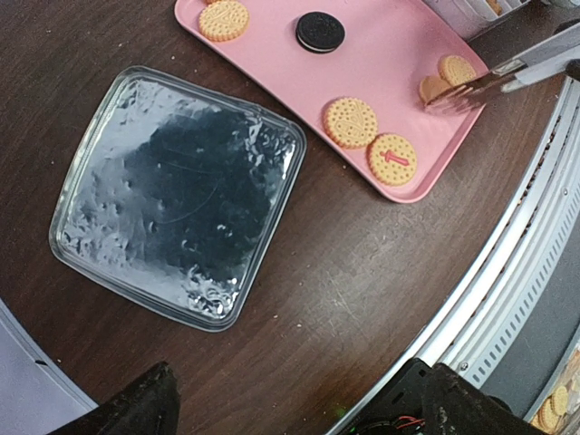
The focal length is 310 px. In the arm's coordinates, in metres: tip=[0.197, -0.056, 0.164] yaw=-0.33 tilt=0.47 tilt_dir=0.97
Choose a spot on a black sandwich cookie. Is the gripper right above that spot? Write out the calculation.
Black sandwich cookie: at (319, 31)
Spot straight below the gripper: (275, 296)
Error right in the picture ~ 0.036 m
Error up in the picture ~ 0.241 m
Picture right, in the arm's axes = (cos(yaw), sin(yaw)) = (cos(-0.33), sin(-0.33)) = (0.946, -0.324)
Picture up, in the arm's axes = (-sin(yaw), cos(yaw)) = (0.324, 0.946)
Move = error right * picture right + error up * picture up = 0.036 * (0.946, -0.324) + 0.241 * (0.324, 0.946) = (0.112, 0.216) m
Goal = tip + move = (0.197, -0.056) + (0.112, 0.216) = (0.309, 0.160) m
Distance to move = sqrt(0.112**2 + 0.216**2) = 0.243 m
Lined up (within 0.02 m)? 0.243 >= 0.02, so no
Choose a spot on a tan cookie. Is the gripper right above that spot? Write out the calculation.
Tan cookie: at (351, 124)
Spot straight below the gripper: (275, 296)
Error right in the picture ~ 0.062 m
Error up in the picture ~ 0.146 m
Picture right, in the arm's axes = (cos(yaw), sin(yaw)) = (cos(-0.33), sin(-0.33)) = (0.946, -0.324)
Picture up, in the arm's axes = (-sin(yaw), cos(yaw)) = (0.324, 0.946)
Move = error right * picture right + error up * picture up = 0.062 * (0.946, -0.324) + 0.146 * (0.324, 0.946) = (0.106, 0.118) m
Goal = tip + move = (0.197, -0.056) + (0.106, 0.118) = (0.303, 0.062) m
Distance to move = sqrt(0.106**2 + 0.118**2) = 0.159 m
Lined up (within 0.02 m)? 0.159 >= 0.02, so no
